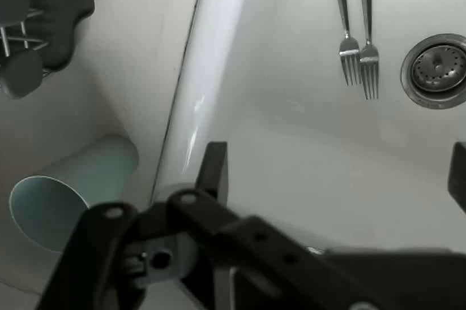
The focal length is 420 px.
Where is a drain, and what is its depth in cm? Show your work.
Location: (444, 64)
Edge pixels: (442, 34), (442, 108)
Size in the image = 108 - 34 = 74 px
Physical size: about 11.1 cm
Distance from the camera = focal length * physical size / size in the image = 420 * 11.1 / 74 = 63.0 cm
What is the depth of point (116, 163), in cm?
46.2
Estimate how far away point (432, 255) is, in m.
0.096
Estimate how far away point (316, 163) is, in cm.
65.5
